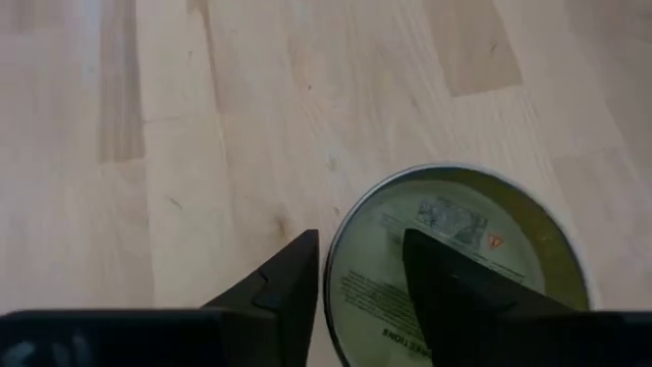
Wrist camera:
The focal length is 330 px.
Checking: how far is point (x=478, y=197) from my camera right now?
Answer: I'd say 11.0 centimeters.
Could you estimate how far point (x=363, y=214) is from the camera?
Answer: The camera is 10.9 centimeters from point (x=363, y=214).
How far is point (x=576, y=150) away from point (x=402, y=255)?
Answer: Close to 16.3 centimeters.
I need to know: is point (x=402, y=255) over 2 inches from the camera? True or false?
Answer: true
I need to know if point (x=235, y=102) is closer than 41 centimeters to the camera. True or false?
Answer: true
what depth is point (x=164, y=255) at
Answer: Close to 18.5 centimeters.
